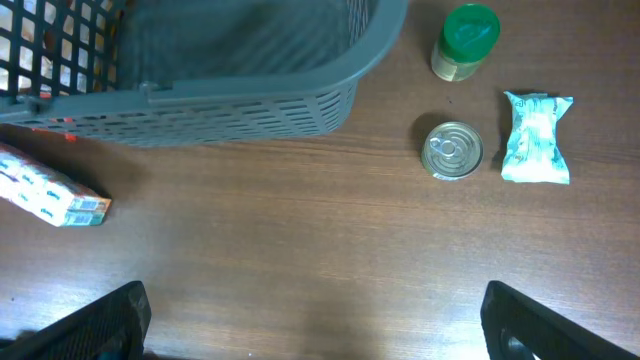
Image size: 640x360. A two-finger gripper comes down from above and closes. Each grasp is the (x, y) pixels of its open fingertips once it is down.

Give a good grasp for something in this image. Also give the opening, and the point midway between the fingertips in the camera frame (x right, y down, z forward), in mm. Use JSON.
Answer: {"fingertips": [[427, 129], [469, 179]], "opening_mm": 90, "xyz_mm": [183, -35, 452]}

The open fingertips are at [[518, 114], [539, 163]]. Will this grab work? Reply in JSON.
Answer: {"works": false, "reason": "too_narrow"}

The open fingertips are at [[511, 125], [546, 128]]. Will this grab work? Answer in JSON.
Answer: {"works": false, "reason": "too_narrow"}

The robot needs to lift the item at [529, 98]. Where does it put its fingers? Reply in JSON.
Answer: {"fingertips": [[498, 137], [558, 141]]}

